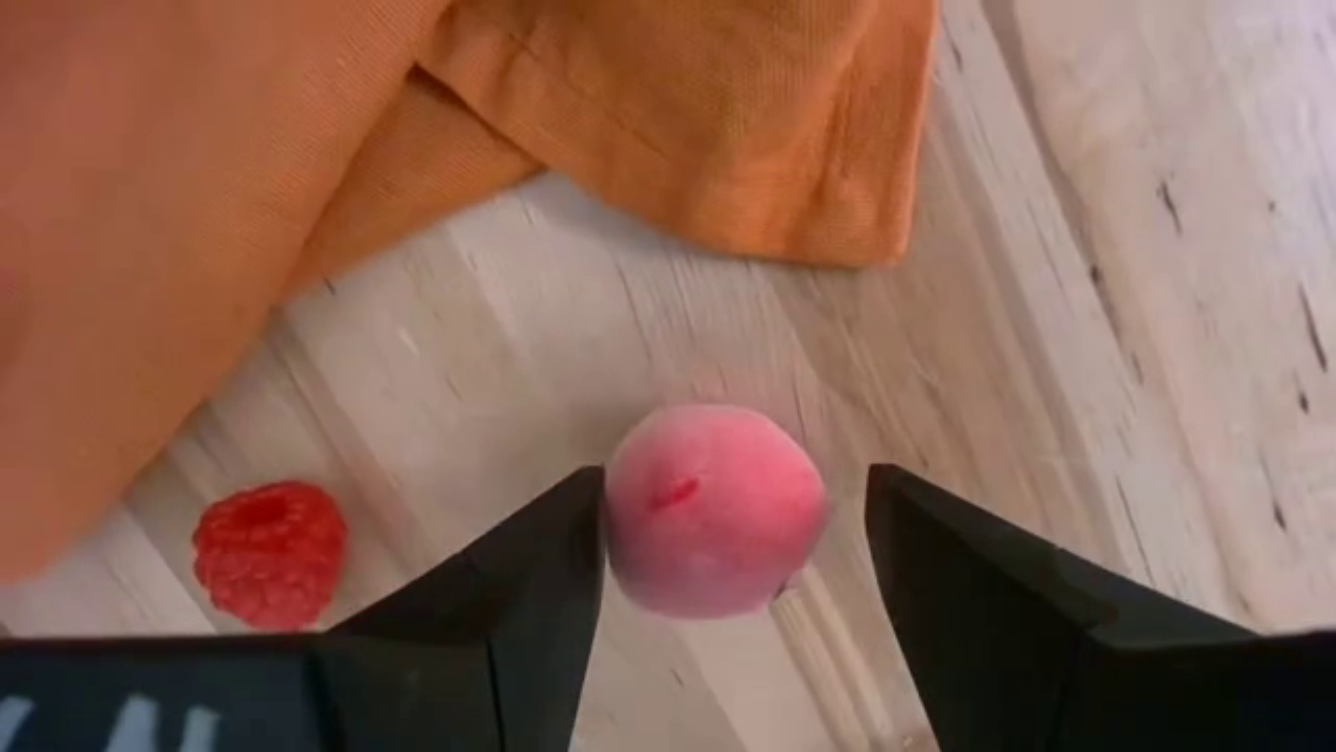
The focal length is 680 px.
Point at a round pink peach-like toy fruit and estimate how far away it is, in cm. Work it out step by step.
Position in the image: (712, 512)
Opposite edges: (606, 510), (825, 510)
Size in the image = 825 - 606 = 219 px
Physical size ~ 3.2 cm
Distance = focal length * physical size / size in the image = 680 * 3.2 / 219 = 9.9 cm
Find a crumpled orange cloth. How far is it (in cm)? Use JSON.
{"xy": [253, 189], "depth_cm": 9.8}
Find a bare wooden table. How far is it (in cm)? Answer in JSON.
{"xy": [1170, 249], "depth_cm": 10.2}
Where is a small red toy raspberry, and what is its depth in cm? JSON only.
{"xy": [270, 552], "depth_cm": 11.1}
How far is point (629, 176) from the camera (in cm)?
9.9
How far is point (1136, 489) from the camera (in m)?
0.112
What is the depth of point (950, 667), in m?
0.080
